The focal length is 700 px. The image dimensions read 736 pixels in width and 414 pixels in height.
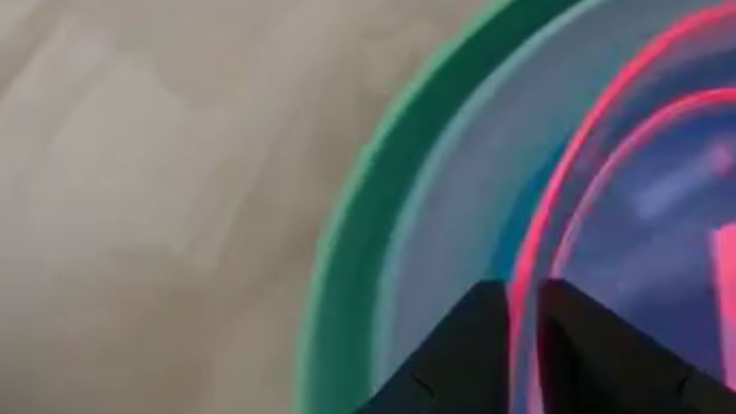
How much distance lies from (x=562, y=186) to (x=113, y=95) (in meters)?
0.128

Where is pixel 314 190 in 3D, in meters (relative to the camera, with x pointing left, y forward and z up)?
(0.015, 0.207, 0.005)

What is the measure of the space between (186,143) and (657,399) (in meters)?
0.167

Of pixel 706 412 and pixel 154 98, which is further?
pixel 154 98

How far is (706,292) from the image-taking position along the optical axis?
170mm

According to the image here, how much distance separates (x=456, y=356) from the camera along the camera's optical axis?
2.97 inches

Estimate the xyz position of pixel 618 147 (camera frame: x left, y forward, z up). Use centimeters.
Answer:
(-6.1, 16.3, 1.4)

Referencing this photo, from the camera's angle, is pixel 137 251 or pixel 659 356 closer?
pixel 659 356

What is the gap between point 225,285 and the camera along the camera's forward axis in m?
0.212

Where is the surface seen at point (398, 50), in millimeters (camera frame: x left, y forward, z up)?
(-9, 201, 45)

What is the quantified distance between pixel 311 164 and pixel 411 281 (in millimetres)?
57

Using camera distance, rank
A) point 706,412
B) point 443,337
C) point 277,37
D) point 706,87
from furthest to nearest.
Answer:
point 277,37 > point 706,87 > point 443,337 > point 706,412

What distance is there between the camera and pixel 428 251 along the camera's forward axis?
16.6 cm

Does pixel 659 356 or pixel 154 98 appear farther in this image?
pixel 154 98

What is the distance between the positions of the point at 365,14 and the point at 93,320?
11.9 cm

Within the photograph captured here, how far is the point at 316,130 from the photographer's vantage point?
205 mm

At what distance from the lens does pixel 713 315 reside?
0.559 feet

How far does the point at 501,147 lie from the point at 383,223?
1.31 inches

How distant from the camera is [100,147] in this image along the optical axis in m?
0.208

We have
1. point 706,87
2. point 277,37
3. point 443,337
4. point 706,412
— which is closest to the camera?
point 706,412

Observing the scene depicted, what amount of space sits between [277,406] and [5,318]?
8.2 centimetres

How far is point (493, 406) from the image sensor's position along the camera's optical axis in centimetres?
6.6

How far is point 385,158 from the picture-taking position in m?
0.162
